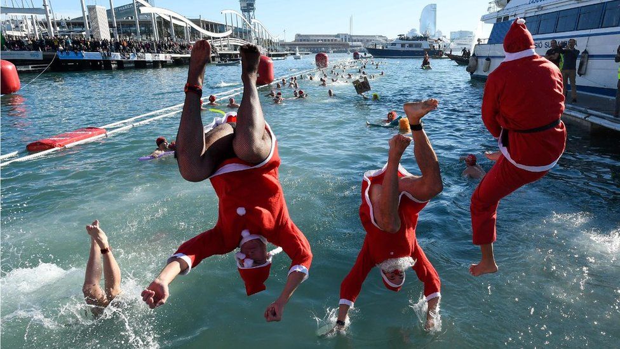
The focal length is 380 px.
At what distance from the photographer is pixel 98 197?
26.7ft

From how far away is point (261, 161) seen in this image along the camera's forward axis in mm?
2775

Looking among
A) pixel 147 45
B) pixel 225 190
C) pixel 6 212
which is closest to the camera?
pixel 225 190

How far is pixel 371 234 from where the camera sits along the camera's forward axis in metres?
3.45

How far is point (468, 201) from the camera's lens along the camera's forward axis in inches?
301

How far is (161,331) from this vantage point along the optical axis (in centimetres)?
436

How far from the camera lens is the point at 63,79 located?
3120cm

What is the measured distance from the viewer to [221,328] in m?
4.39

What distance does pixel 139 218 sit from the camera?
7.09 meters

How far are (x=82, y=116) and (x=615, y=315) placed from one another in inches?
728

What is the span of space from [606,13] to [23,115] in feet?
82.9

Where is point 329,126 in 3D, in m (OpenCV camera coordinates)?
(0.77, -1.89, 14.93)

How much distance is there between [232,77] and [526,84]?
115ft

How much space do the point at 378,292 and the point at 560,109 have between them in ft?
9.71

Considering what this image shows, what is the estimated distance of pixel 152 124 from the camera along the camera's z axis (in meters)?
14.5

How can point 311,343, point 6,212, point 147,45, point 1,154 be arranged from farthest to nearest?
1. point 147,45
2. point 1,154
3. point 6,212
4. point 311,343

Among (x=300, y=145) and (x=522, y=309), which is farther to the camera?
(x=300, y=145)

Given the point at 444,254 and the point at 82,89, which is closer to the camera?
the point at 444,254

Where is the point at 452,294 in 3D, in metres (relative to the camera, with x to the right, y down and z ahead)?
(1.82, 1.52, 4.80)

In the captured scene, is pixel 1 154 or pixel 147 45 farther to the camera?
pixel 147 45

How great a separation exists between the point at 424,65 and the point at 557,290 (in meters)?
46.5

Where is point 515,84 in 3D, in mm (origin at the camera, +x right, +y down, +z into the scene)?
(1722, -751, 3156)

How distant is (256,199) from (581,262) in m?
4.90
